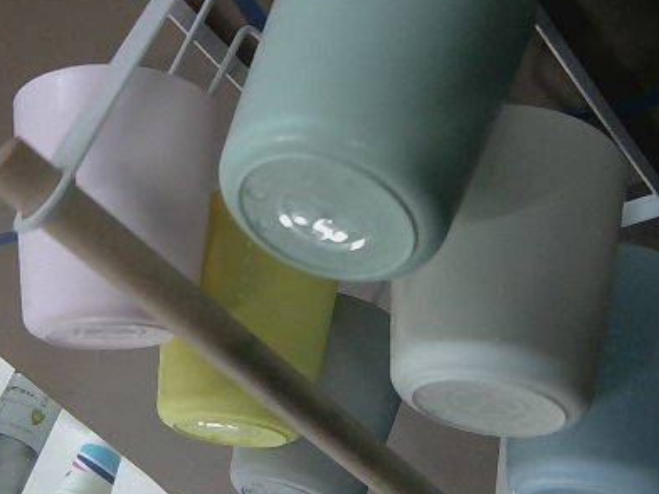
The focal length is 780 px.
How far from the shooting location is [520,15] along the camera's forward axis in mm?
205

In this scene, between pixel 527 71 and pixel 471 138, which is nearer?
pixel 471 138

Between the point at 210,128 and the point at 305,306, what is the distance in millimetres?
74

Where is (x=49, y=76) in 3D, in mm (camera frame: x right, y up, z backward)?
(-95, 58, -258)

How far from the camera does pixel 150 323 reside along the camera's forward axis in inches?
9.86

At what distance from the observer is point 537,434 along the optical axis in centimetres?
24.4

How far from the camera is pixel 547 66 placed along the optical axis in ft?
1.087

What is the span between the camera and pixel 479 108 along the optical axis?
0.612ft

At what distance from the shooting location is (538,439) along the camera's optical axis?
0.857 feet

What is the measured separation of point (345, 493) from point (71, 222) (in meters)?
0.185

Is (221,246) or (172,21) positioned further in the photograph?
(172,21)

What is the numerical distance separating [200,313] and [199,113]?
91mm

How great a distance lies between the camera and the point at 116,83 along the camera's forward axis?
0.205 meters

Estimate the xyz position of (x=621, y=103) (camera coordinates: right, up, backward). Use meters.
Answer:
(0.124, 0.061, -0.338)

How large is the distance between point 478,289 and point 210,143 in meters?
0.114

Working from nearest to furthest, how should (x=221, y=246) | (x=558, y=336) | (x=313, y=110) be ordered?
1. (x=313, y=110)
2. (x=558, y=336)
3. (x=221, y=246)

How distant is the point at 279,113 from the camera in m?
0.172

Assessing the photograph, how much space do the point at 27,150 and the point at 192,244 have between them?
0.093 meters

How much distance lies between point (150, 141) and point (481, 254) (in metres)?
0.112

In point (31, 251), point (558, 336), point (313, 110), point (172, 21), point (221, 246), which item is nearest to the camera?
point (313, 110)

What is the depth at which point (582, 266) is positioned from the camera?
8.95 inches

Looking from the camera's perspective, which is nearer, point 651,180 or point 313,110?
point 313,110

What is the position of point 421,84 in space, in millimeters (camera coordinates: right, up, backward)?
(20, 36, -174)
